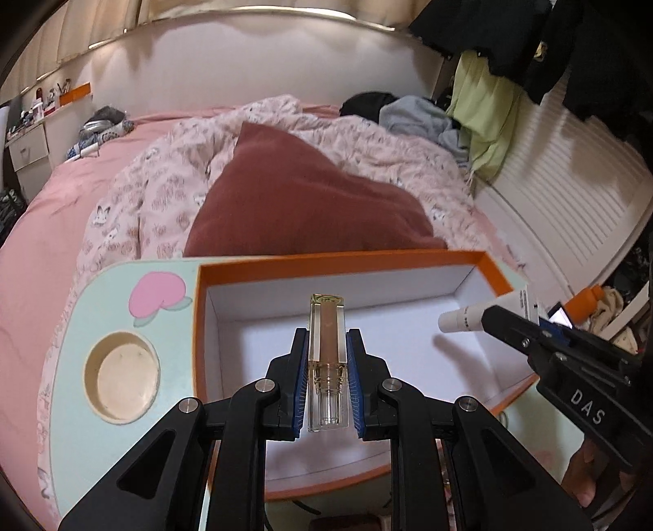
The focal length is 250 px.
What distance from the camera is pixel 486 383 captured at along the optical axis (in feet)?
0.600

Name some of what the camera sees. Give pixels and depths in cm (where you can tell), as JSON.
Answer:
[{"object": "mint-green lap table", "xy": [82, 311]}, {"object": "orange box", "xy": [339, 259], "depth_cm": 16.6}, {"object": "white tube", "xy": [461, 321], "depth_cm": 16.5}]

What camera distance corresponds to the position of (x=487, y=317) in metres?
0.132

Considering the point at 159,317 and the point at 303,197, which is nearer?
the point at 159,317

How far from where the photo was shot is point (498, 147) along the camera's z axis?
68.9 centimetres

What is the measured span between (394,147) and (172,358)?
0.834 metres

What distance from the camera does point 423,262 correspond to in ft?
0.626

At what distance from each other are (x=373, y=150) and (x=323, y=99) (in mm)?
646

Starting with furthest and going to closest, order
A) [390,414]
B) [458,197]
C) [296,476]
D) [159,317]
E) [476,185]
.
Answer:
[476,185] → [458,197] → [159,317] → [296,476] → [390,414]

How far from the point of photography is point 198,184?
47.8cm

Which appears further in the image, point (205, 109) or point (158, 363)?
point (205, 109)

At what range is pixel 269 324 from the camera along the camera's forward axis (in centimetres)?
19.1

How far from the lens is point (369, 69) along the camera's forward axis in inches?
37.32

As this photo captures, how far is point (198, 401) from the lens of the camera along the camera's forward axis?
0.211 ft

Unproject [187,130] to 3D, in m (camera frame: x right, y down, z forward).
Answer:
(-0.417, -0.436, 0.582)

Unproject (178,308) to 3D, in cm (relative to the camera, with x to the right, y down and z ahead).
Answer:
(-12.5, 2.8, 18.6)

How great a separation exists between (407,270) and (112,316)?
26.0 cm

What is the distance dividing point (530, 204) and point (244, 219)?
89.6 centimetres
